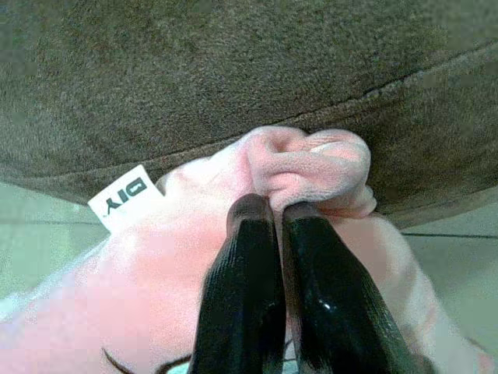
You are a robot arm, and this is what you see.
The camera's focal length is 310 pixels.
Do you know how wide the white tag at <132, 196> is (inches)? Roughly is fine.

1 in

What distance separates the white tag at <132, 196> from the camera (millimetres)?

124 mm

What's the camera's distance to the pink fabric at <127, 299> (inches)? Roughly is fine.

4 in

